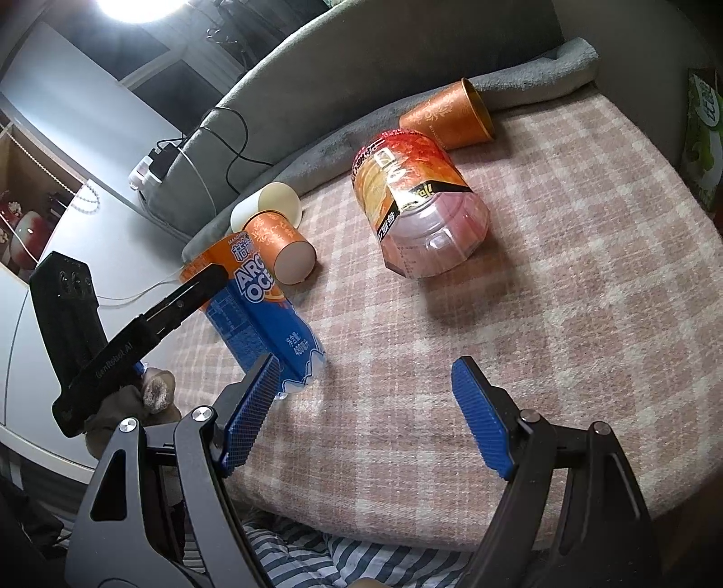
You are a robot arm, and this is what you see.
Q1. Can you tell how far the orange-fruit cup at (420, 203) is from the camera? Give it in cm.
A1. ~14.7 cm

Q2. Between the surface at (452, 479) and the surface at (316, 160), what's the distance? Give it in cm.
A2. ~37.5 cm

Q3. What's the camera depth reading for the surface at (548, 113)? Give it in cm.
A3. ~19.9 cm

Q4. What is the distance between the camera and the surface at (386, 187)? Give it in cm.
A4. ~16.7 cm

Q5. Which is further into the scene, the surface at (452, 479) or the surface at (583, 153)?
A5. the surface at (583, 153)

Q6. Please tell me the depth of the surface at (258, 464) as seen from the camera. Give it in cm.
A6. ~21.8 cm

